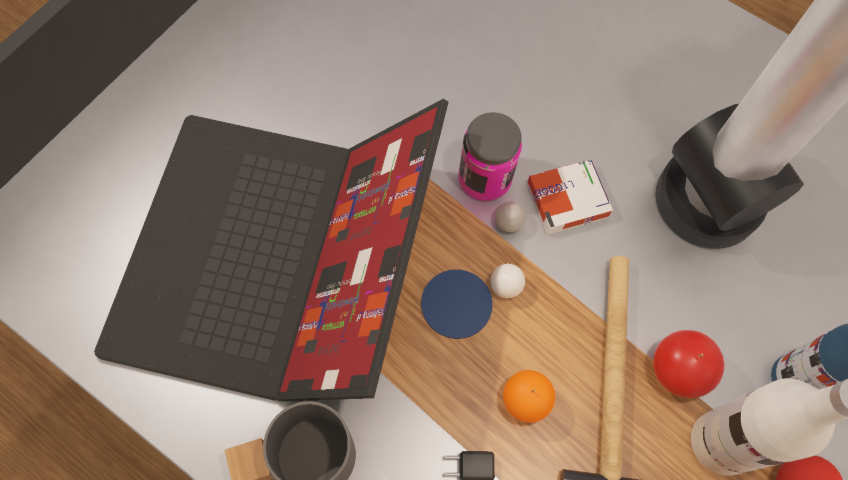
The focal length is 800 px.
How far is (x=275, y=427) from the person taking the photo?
86.1cm

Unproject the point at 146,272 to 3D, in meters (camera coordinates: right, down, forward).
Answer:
(-0.346, 0.041, 0.993)

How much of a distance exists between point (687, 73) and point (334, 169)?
1.708 feet

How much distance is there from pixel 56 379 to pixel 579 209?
1.244 metres

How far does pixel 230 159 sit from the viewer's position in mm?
1053

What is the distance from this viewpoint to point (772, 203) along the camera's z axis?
37.76 inches

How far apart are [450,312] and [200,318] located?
0.306m

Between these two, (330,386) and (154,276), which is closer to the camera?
(330,386)

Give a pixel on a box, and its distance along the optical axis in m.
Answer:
[569,196], 1.033 m

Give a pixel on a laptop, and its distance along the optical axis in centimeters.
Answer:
(274, 259), 100.2 centimeters

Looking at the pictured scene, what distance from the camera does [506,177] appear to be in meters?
0.996

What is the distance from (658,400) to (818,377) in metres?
0.178

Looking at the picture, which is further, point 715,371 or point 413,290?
point 413,290

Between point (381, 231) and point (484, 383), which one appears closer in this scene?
point (381, 231)

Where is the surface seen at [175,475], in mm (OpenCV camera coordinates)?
(-511, 484, 1638)

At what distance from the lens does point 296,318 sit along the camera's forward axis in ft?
3.202

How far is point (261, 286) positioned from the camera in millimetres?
990

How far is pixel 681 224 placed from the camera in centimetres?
101.3

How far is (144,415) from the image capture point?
0.941 meters
